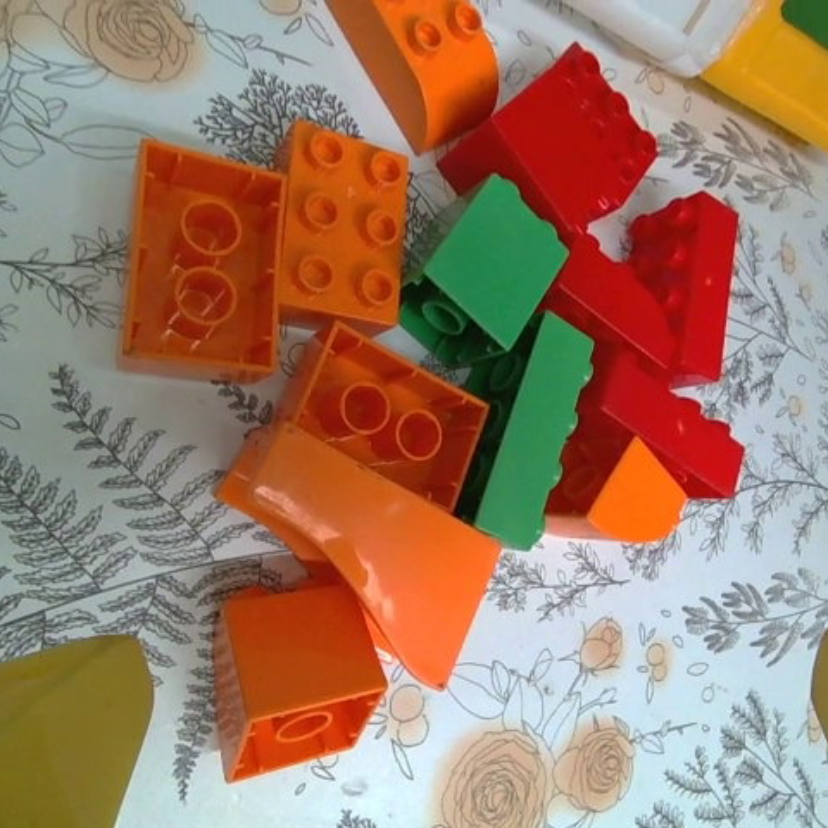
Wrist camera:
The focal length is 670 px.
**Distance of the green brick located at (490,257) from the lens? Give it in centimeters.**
About 17.8 cm

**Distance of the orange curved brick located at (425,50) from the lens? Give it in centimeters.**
About 18.5 cm

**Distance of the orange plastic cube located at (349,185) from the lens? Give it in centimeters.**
About 17.2 cm

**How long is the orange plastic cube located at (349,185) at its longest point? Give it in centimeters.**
About 4.6 cm

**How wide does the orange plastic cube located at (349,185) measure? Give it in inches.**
About 1.2 in

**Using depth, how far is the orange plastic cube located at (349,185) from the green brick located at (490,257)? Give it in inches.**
About 1.6 in

